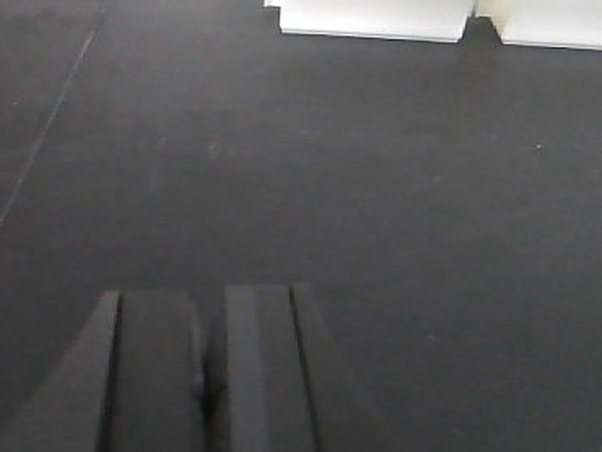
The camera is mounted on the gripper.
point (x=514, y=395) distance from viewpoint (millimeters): 326
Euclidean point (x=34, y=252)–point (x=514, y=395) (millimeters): 209
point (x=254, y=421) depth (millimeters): 86
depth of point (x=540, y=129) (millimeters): 492
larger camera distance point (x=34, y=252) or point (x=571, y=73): point (x=571, y=73)
